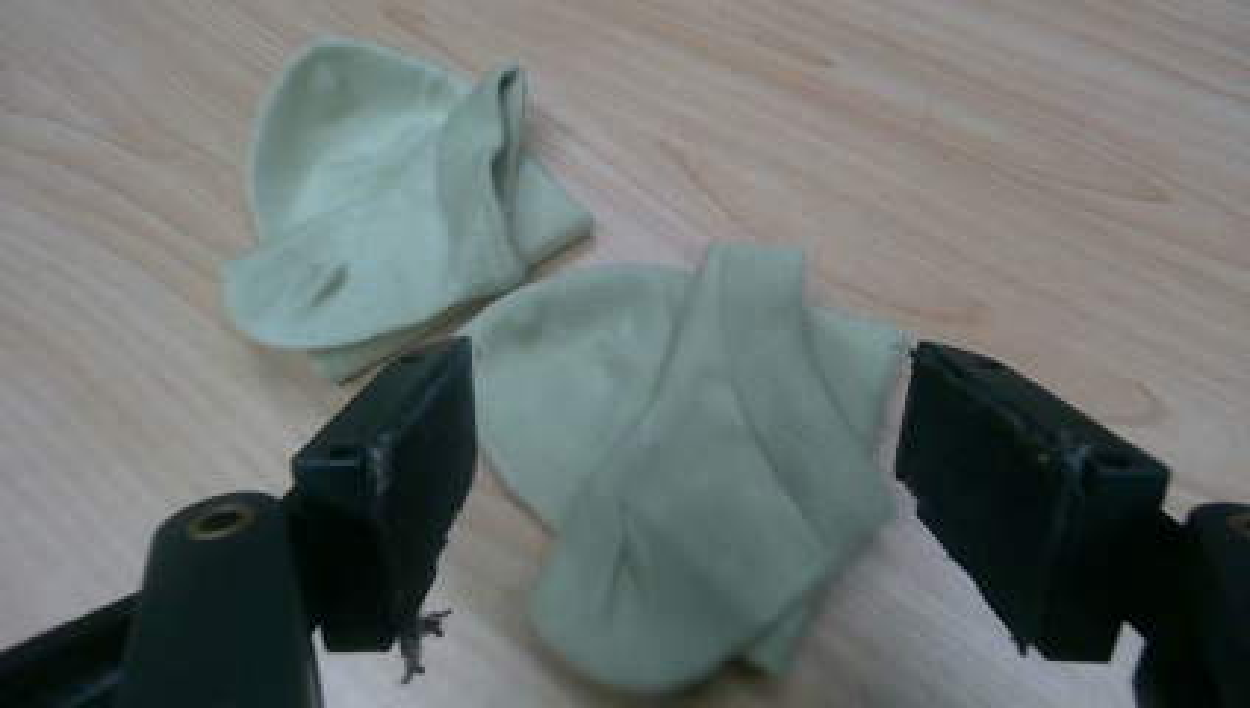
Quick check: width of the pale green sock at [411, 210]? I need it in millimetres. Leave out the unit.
86
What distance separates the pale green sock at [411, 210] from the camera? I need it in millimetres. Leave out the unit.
165
